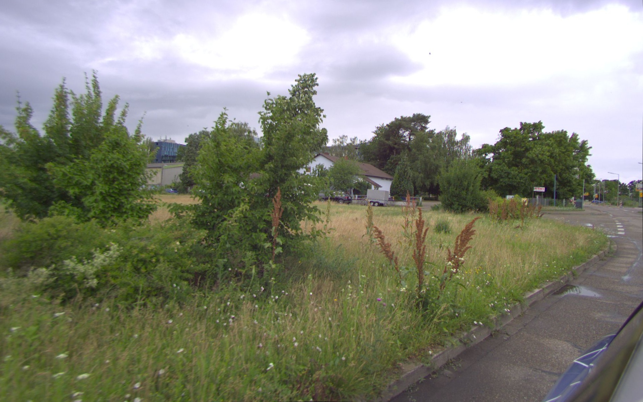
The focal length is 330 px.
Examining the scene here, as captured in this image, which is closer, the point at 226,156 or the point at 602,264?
the point at 226,156

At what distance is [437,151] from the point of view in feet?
262

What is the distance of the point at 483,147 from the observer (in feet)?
132

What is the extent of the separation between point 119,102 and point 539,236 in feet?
38.5

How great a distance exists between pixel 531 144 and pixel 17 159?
139 ft

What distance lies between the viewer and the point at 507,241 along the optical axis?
8321mm

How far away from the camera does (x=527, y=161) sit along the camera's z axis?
36208mm

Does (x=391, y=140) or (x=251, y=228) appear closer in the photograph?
(x=251, y=228)

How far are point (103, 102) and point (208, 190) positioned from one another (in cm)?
324

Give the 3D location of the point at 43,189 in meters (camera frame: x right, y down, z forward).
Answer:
(-4.24, -0.11, 5.15)

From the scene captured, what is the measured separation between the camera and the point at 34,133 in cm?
500

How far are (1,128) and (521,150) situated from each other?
42456 millimetres

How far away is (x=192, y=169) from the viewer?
15.8 feet

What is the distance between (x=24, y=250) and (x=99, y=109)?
338 cm

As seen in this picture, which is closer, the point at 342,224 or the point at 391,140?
the point at 342,224

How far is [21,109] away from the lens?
521cm

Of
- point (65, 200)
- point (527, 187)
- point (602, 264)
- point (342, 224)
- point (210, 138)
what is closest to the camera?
point (210, 138)

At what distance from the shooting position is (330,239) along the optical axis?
6705 millimetres

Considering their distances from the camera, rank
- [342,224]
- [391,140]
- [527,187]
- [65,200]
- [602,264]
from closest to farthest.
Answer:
[65,200] < [602,264] < [342,224] < [527,187] < [391,140]

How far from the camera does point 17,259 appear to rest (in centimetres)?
311

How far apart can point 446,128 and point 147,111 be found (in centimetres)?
8208

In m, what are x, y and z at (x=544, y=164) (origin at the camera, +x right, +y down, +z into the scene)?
(26.13, -3.55, 38.16)

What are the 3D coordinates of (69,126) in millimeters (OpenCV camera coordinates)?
(-3795, -1035, 5087)
